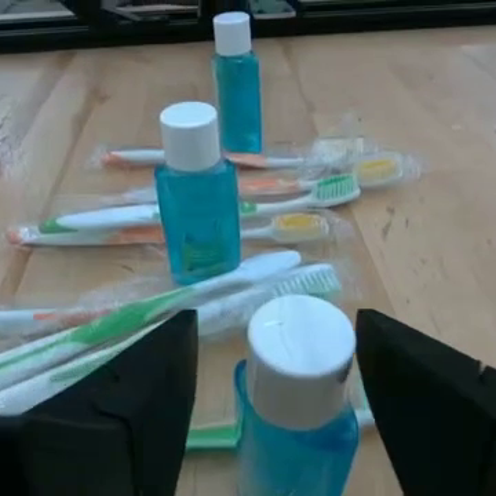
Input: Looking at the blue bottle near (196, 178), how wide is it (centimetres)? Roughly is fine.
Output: 3cm
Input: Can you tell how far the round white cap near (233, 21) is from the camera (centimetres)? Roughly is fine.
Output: 27cm
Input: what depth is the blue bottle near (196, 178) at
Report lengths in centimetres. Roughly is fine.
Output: 18cm
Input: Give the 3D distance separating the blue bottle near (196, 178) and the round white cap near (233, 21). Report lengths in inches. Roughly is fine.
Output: 6in
